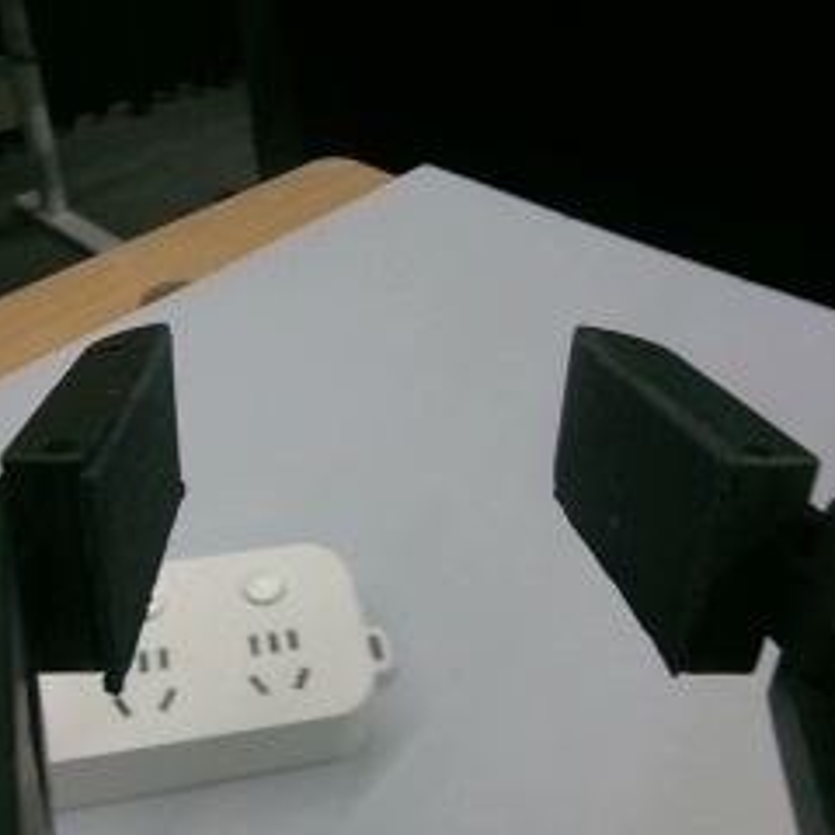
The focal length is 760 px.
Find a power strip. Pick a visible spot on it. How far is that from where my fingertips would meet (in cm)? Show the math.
Where the fingertips would meet: pixel (350, 385), depth ~ 10.8 cm
Power strip: pixel (262, 662), depth ~ 24.4 cm
Forward = object depth - fingertip depth = 24.4 - 10.8 = 13.6 cm
Right of the fingertips ~ -2.2 cm
Down from the fingertips ~ 8.4 cm
Total distance = sqrt(forward**2 + right**2 + down**2) = sqrt(13.6**2 + (-2.2)**2 + 8.4**2) = 16.1 cm
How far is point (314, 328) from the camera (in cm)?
43.8
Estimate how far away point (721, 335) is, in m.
0.443
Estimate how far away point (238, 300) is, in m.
0.459
